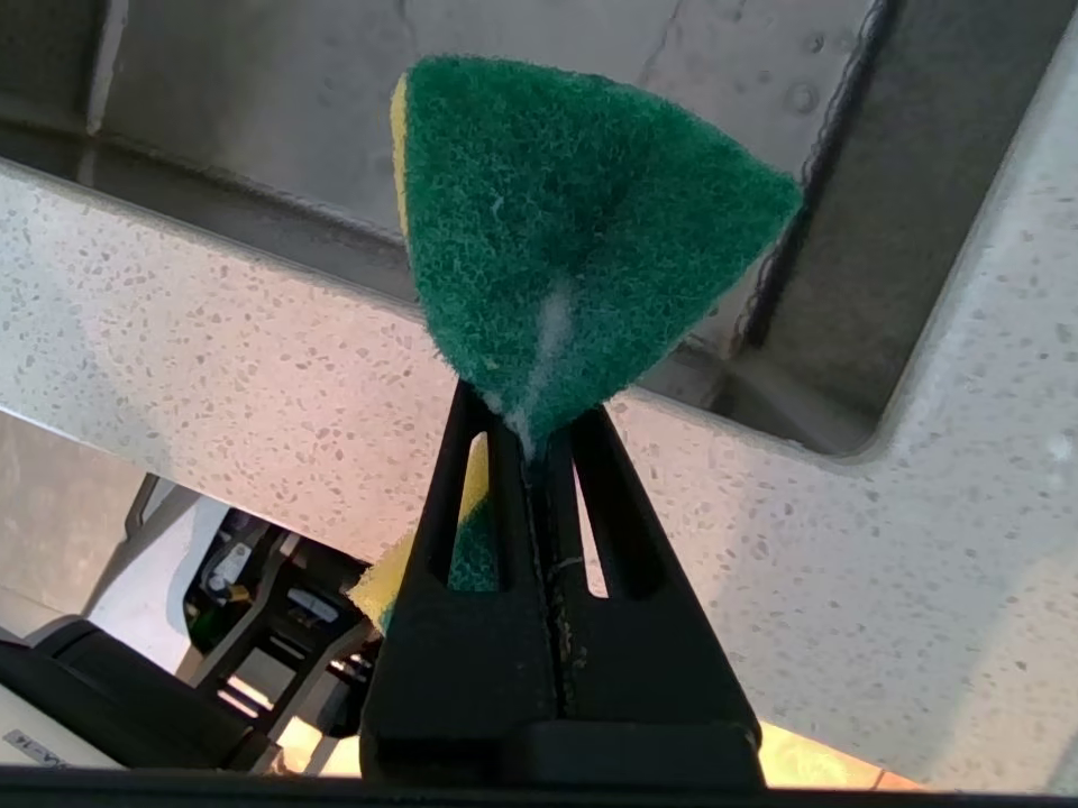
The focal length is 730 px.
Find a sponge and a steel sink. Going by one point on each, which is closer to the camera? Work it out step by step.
Sponge: pixel (571, 242), depth: about 10.1 cm
Steel sink: pixel (518, 44), depth: about 44.9 cm
Depths: 10.1 < 44.9
Answer: sponge
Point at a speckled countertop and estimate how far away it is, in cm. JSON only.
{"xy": [203, 369], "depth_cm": 29.4}
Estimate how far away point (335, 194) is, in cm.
48.4
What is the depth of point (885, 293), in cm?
29.3
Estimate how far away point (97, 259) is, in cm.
29.4
